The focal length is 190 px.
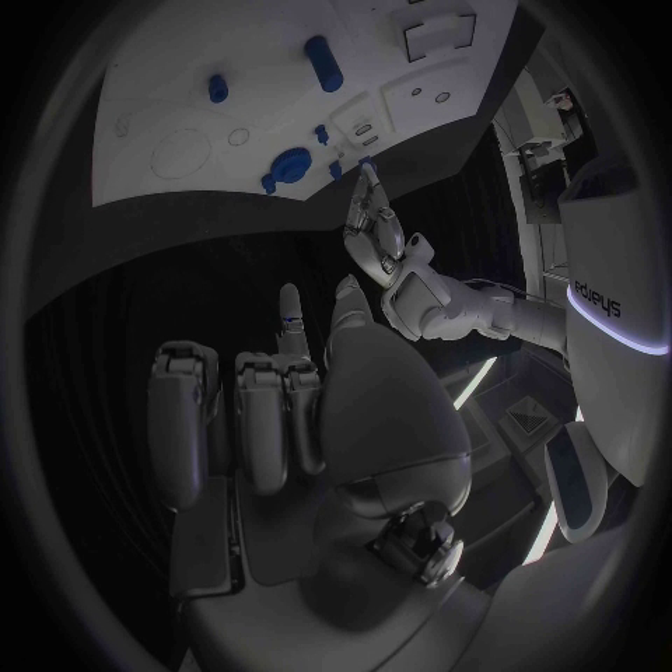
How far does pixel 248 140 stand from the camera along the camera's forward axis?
15.1 centimetres

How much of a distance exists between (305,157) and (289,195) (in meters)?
0.126

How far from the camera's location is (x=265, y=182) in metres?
0.233

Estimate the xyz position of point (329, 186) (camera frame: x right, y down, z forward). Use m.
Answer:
(-0.004, -0.271, 0.378)

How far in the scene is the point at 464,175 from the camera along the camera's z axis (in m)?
1.018

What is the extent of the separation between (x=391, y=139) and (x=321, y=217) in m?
0.363

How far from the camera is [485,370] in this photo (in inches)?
58.34

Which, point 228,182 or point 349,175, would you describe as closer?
point 228,182

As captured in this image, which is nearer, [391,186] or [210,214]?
[210,214]

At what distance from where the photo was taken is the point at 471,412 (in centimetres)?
187.6

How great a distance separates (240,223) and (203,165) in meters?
0.204

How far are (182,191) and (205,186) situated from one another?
0.030 meters

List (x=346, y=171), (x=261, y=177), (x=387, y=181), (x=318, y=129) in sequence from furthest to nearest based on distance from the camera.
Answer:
(x=387, y=181)
(x=346, y=171)
(x=261, y=177)
(x=318, y=129)

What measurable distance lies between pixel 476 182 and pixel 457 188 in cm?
16.3

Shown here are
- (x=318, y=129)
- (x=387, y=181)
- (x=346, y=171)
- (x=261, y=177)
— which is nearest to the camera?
(x=318, y=129)

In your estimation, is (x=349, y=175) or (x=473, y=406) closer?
(x=349, y=175)

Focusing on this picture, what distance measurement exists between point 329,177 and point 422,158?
0.834 ft

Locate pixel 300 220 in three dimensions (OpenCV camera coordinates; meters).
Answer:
(-0.094, -0.277, 0.521)

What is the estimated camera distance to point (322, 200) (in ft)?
1.451

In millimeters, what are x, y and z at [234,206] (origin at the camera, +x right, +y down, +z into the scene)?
(-167, -179, 270)

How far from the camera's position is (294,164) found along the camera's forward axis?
8.55 inches

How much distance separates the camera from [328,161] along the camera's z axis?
0.887 ft

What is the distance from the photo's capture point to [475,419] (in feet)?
5.996
